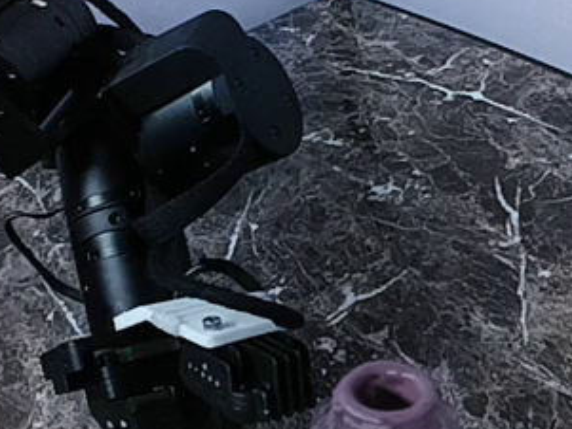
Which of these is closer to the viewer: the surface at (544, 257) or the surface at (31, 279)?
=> The surface at (544, 257) and the surface at (31, 279) differ in depth, and the closer of them is the surface at (544, 257).
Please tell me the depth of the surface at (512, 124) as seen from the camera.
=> The camera's distance to the surface at (512, 124) comes out to 0.572 m.
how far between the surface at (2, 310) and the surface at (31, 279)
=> Measured point to point, the surface at (2, 310) and the surface at (31, 279) are 0.040 m apart.
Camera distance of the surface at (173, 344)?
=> From where the picture was taken, the surface at (173, 344) is about 0.277 m away.
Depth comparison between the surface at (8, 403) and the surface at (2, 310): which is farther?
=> Between the surface at (8, 403) and the surface at (2, 310), the greater distance from the camera belongs to the surface at (2, 310).
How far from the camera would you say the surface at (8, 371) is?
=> The surface at (8, 371) is at a depth of 0.485 m.
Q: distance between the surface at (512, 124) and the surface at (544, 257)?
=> Straight-line distance, the surface at (512, 124) to the surface at (544, 257): 0.173 m.
